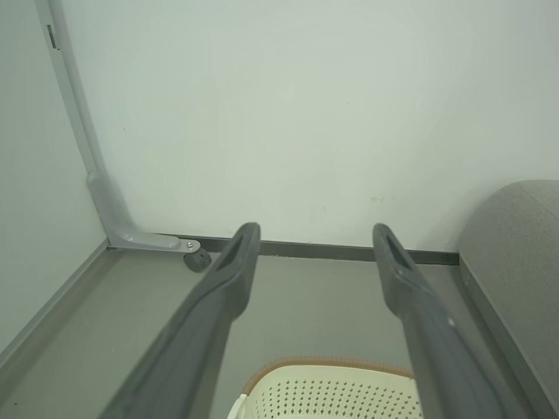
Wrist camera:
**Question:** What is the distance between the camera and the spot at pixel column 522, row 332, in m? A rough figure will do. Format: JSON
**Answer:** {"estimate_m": 0.45}

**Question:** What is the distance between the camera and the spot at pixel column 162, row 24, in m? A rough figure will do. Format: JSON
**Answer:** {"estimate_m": 0.54}

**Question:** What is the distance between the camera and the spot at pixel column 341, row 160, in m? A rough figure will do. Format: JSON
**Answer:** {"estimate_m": 0.65}

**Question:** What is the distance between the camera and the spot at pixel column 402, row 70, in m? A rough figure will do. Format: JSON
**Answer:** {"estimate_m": 0.53}

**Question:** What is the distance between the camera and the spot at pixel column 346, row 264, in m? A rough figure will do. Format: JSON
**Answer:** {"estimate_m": 0.81}

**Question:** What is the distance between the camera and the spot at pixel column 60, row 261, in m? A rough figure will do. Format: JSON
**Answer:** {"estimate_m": 0.61}

